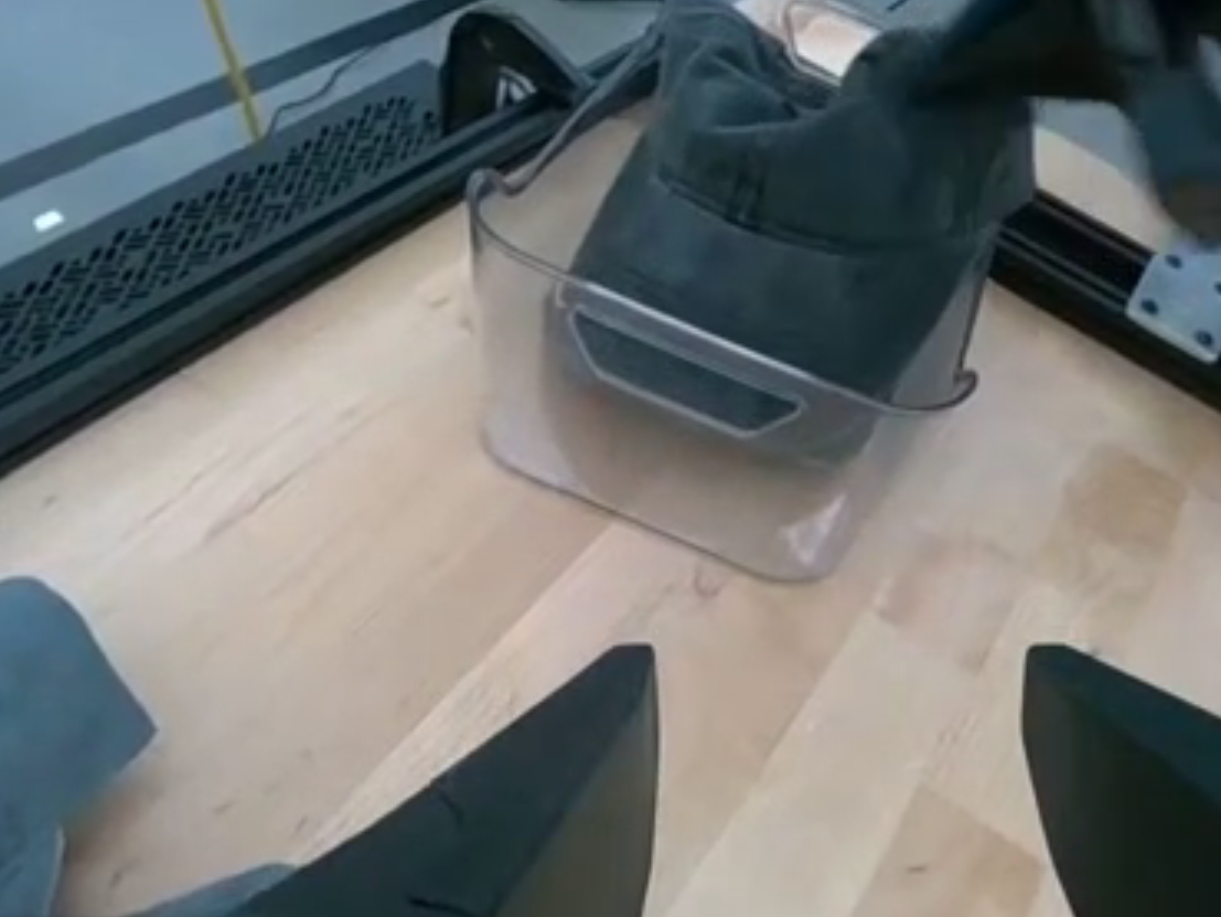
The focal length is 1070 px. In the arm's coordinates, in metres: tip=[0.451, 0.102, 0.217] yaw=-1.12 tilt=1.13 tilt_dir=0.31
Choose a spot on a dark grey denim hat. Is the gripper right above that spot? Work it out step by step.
Dark grey denim hat: at (805, 163)
Spot straight below the gripper: below the picture
Error right in the picture ≈ 0.045 m
Error up in the picture ≈ 0.286 m
Picture right, in the arm's axes = (cos(yaw), sin(yaw)) = (cos(-1.12), sin(-1.12)) = (0.436, -0.900)
Picture up, in the arm's axes = (-sin(yaw), cos(yaw)) = (0.900, 0.436)
Move = error right × picture right + error up × picture up = 0.045 × (0.436, -0.900) + 0.286 × (0.900, 0.436) = (0.277, 0.084) m
Goal = tip + move = (0.451, 0.102) + (0.277, 0.084) = (0.728, 0.186) m
Length of the move = √(0.277² + 0.084²) = 0.289 m
Lined up (within 0.02 m)? 0.289 ≥ 0.02, so no
